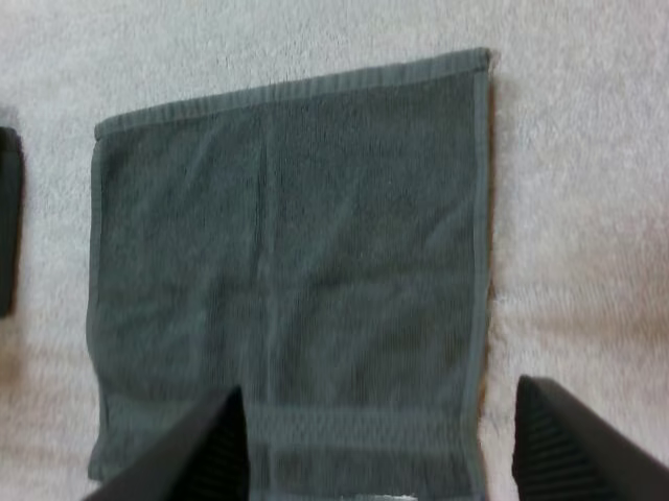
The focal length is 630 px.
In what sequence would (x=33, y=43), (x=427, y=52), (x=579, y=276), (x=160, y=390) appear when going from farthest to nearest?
1. (x=33, y=43)
2. (x=160, y=390)
3. (x=427, y=52)
4. (x=579, y=276)

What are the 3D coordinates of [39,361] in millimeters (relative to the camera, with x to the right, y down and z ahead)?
(-238, 80, 506)

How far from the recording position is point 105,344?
48.0 cm

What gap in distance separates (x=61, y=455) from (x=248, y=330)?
0.19 meters

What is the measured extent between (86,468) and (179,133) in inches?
10.20

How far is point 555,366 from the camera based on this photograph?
351 millimetres

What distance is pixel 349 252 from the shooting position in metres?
0.41

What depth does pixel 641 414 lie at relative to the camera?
13.05 inches

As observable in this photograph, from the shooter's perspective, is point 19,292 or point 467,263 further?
point 19,292

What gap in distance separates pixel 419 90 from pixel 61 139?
0.30m

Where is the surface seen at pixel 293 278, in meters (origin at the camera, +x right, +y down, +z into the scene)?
(-0.032, 0.012, 0.422)

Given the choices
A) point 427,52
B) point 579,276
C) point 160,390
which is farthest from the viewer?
point 160,390

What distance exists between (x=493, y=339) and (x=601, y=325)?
58 mm

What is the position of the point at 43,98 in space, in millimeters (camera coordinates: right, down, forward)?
(-247, -134, 532)

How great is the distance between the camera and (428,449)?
377mm

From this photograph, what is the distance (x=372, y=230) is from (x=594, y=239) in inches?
5.09

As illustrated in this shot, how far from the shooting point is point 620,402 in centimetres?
33.6

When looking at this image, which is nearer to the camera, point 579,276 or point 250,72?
point 579,276

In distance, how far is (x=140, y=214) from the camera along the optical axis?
478 mm

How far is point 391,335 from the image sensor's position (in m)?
0.39

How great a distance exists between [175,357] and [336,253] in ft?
0.48

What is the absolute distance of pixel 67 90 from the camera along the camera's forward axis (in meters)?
0.52

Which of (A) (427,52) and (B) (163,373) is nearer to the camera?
(A) (427,52)
